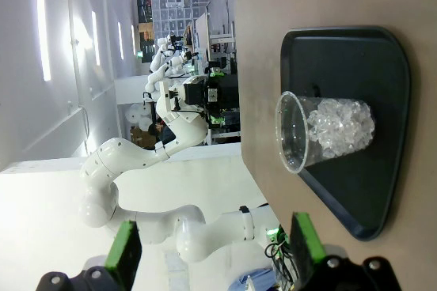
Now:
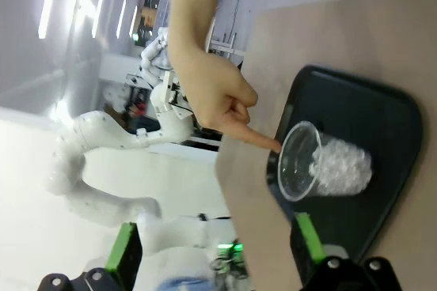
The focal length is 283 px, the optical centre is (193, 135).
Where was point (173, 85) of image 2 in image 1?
[171, 93]
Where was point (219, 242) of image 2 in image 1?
[266, 229]
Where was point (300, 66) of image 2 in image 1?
[283, 35]
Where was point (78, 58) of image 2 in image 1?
[92, 91]
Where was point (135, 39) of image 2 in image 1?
[141, 56]
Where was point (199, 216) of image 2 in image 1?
[240, 209]
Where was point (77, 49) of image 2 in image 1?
[87, 82]
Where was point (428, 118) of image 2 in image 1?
[412, 46]
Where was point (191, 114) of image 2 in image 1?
[199, 114]
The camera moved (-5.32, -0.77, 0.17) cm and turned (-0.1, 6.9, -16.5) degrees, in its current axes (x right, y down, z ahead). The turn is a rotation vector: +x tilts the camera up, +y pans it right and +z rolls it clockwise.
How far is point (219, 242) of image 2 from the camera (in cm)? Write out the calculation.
Match in image 1: (266, 229)
Lens distortion: too large to triangulate
Estimated depth ~ 89.2 cm
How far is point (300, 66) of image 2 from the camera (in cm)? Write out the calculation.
Match in image 1: (283, 35)
Lens distortion: too large to triangulate
Estimated depth ~ 55.4 cm
